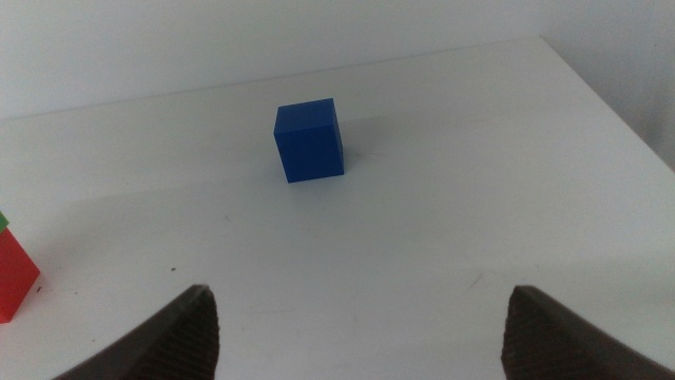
farther from lens, the spot at (600, 155) or the spot at (394, 29) = the spot at (394, 29)
front-most of the spot at (137, 208), the spot at (353, 281) = the spot at (353, 281)
depth reading for the spot at (290, 298) = 31.2 cm
point-to-point distance the spot at (353, 281)–the spot at (290, 298) = 4.3 cm
range the spot at (600, 155) to the spot at (394, 29) = 31.7 cm
